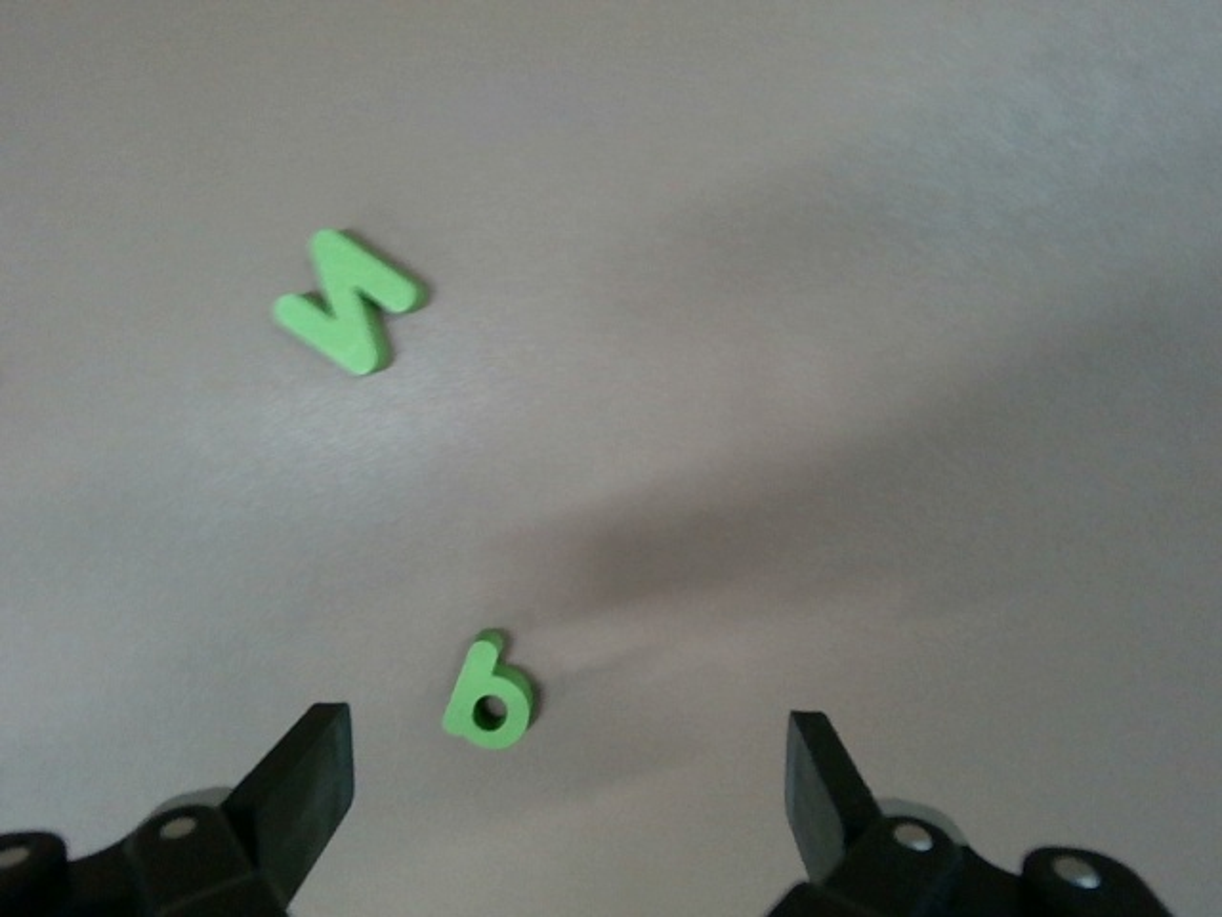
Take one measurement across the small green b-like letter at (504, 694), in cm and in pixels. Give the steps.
True span ≈ 2.4 cm
Endpoints: (458, 676), (533, 706)
Span in the image = sqrt((533 - 458)^2 + (706 - 676)^2) = 81 px
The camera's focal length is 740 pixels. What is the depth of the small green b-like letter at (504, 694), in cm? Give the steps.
Depth = focal length * true span / span in the image = 740 * 2.4 / 81 = 21.9 cm
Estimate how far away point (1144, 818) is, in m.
0.22
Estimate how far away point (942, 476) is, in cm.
20.7
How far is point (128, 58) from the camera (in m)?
0.20
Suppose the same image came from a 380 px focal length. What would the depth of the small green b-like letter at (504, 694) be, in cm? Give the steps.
Depth = focal length * true span / span in the image = 380 * 2.4 / 81 = 11.3 cm
